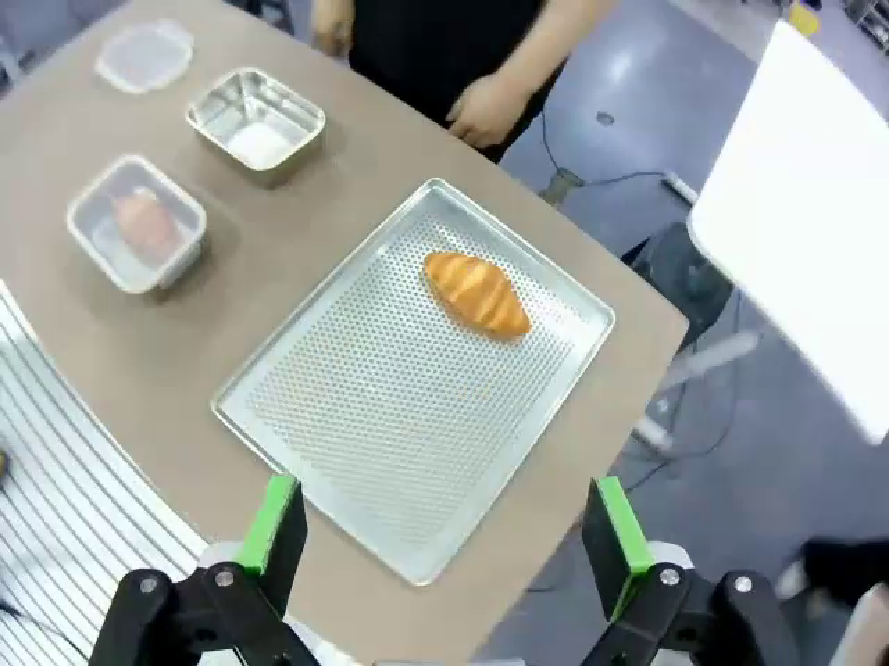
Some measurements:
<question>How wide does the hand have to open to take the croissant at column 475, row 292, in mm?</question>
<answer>84 mm</answer>
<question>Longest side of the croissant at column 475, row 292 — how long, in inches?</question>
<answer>5.4 in</answer>
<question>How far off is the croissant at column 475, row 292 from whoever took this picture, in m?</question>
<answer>0.559 m</answer>
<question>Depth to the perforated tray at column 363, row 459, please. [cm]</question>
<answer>52.8 cm</answer>
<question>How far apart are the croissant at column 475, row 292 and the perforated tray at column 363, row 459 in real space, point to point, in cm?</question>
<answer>22.2 cm</answer>
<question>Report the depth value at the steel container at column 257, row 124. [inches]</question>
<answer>25.2 in</answer>
